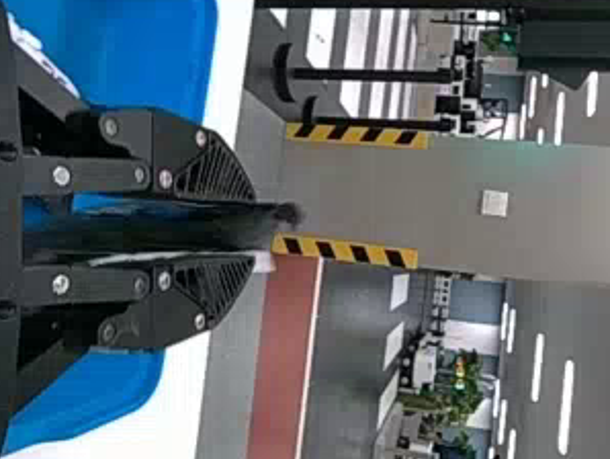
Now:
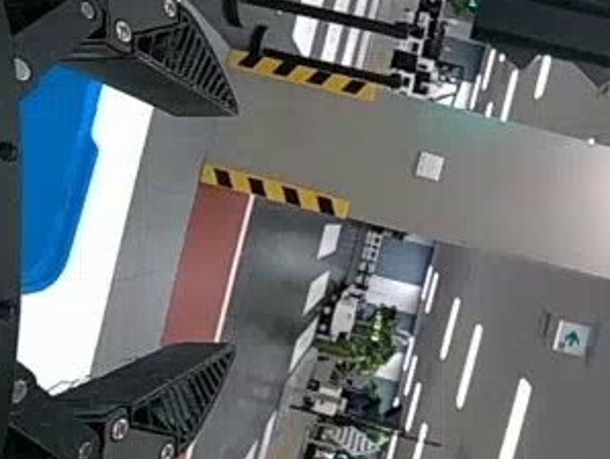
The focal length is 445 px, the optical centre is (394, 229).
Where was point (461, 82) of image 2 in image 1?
[507, 115]
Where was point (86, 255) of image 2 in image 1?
[182, 355]
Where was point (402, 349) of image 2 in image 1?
[489, 394]
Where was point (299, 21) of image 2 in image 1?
[344, 86]
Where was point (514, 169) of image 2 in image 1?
[585, 192]
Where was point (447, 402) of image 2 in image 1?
[548, 448]
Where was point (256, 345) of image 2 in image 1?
[341, 404]
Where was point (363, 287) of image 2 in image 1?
[439, 334]
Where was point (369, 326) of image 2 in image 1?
[451, 374]
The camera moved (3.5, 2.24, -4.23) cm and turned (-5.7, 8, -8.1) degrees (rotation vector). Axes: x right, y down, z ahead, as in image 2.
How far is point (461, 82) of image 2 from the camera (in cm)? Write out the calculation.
In image 1: (507, 115)
Lens distortion: small
With the camera's turn undone = (507, 115) rotated by (5.7, -8, 8.1) degrees = (463, 83)
Parallax in x = 463 - 461 = 2 px, too small to triangulate
Depth by eye ~ 772.4 cm
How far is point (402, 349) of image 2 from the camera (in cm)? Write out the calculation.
In image 1: (489, 394)
Lens distortion: small
With the camera's turn undone = (489, 394) rotated by (5.7, -8, 8.1) degrees = (404, 350)
Parallax in x = 404 - 402 = 2 px, too small to triangulate
Depth by eye ~ 772.7 cm
